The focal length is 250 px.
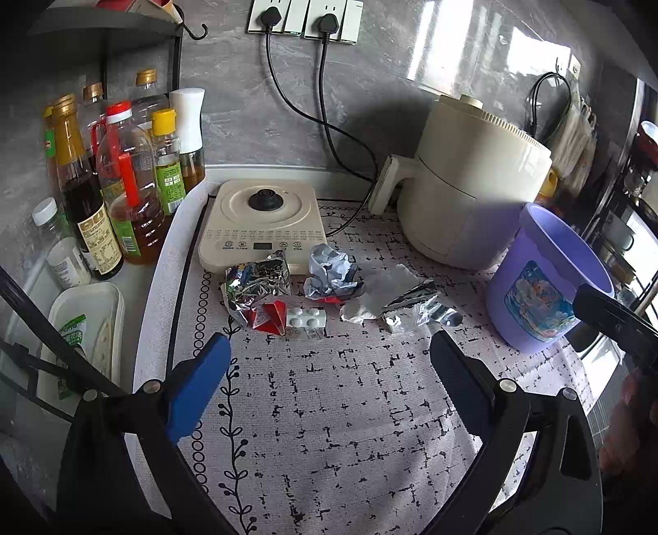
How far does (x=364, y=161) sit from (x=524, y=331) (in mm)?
409

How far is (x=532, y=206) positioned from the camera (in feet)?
0.894

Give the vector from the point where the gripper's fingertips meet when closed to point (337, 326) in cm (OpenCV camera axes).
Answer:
(1.1, 3.5, 15.0)

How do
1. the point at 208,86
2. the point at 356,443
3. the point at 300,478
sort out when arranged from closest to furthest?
1. the point at 300,478
2. the point at 356,443
3. the point at 208,86

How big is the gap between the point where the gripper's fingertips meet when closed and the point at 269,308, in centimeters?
13.5

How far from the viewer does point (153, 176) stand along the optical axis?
0.248 meters

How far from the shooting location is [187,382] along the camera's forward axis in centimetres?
7.2

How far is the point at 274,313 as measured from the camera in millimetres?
250

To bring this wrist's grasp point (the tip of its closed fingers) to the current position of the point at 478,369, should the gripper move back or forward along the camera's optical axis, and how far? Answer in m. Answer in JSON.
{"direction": "back", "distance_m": 0.054}

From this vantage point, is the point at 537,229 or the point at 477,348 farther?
the point at 477,348

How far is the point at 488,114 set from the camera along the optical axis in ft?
0.759

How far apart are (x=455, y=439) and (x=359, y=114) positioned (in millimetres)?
504

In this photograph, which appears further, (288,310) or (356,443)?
(288,310)

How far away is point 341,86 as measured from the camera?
356 millimetres

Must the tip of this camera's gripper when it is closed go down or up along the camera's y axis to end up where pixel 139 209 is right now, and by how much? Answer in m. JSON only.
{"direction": "up", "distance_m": 0.101}

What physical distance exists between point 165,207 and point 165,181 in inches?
1.69

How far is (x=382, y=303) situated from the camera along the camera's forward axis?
0.261 meters

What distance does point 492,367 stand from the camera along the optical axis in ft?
0.861

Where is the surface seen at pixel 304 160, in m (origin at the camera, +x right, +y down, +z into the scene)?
(-0.046, -0.195, 0.449)

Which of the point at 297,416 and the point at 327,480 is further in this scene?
the point at 297,416

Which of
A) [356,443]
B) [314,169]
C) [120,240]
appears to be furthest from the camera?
[314,169]

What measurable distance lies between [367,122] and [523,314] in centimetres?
40.6

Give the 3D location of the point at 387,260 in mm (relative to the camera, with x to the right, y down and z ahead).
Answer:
(90, -6, 379)

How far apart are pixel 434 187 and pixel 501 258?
22.6cm

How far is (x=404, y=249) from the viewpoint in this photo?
0.403m

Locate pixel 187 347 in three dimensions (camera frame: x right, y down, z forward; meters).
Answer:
(-0.146, 0.087, 0.223)

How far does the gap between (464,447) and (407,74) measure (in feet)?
1.838
